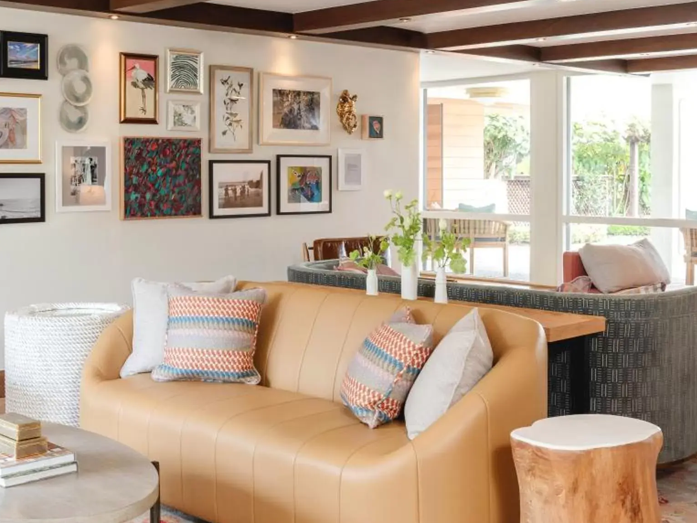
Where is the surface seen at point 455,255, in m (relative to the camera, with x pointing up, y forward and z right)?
(0.02, 4.42, 0.44)

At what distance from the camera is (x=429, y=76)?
38.9ft

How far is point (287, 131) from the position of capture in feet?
26.6

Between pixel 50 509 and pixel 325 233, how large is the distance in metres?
5.68

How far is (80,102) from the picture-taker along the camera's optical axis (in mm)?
6874

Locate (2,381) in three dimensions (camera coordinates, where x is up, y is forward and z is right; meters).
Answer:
(-0.75, 6.54, -2.16)

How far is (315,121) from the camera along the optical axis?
27.3ft

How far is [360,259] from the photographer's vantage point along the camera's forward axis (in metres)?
4.82

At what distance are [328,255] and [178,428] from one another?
4.41 metres

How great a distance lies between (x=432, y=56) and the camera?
10624 millimetres

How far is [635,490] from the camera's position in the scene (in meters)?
3.08

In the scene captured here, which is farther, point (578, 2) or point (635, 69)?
point (635, 69)

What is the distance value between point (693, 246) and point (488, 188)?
90.0 inches

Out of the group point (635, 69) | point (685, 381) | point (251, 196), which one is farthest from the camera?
point (635, 69)

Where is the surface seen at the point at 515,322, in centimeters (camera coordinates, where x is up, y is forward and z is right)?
(-22, 376, 58)

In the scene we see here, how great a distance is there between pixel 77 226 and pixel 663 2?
431 cm

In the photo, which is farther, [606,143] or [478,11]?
[606,143]

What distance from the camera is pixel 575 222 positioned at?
11.4 metres

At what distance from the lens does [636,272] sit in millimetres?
6492

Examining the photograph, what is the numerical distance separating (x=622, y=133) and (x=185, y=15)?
5.64 meters

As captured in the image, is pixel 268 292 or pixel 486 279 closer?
pixel 268 292

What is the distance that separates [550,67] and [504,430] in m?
7.37

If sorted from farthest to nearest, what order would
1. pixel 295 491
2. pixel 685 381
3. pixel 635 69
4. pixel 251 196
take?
pixel 635 69, pixel 251 196, pixel 685 381, pixel 295 491
